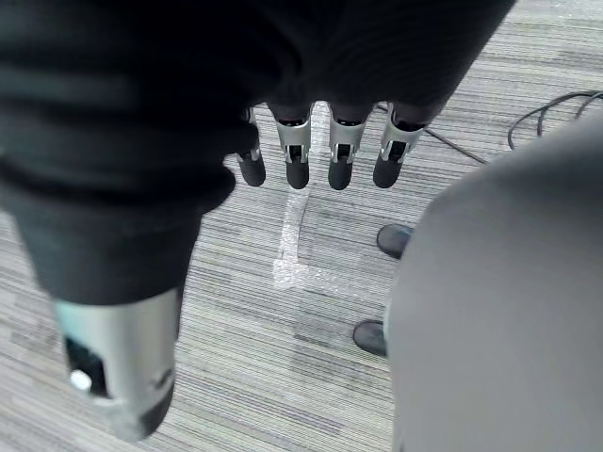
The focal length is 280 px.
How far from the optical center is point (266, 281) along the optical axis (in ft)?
2.31

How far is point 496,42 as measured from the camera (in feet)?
2.06

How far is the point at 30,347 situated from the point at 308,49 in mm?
1191

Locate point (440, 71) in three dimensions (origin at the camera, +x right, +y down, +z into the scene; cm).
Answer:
(3.8, -4.3, 7.4)

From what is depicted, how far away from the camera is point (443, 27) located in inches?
2.44

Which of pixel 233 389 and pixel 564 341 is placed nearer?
pixel 564 341

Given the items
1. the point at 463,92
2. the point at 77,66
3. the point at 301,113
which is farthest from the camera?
the point at 463,92

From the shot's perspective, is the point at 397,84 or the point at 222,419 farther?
the point at 222,419

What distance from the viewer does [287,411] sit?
67.8 cm

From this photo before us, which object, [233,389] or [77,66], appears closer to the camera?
[77,66]

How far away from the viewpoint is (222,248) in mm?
729

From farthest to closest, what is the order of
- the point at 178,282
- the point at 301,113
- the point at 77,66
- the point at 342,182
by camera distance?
1. the point at 342,182
2. the point at 301,113
3. the point at 178,282
4. the point at 77,66

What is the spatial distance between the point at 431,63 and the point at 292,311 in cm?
65.4

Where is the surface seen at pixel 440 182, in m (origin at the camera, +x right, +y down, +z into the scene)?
(0.326, -0.123, 0.633)

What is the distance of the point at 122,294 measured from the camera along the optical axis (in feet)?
0.19

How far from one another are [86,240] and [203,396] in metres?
0.81

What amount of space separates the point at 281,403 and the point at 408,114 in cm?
73.3

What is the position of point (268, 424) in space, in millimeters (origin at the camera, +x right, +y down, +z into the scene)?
(-62, 449, 687)

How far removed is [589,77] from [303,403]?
95.3 cm

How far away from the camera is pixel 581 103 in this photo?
1.921ft

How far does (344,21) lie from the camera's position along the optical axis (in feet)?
0.20

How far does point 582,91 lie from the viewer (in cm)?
58.8

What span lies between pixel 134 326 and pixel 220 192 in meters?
0.03
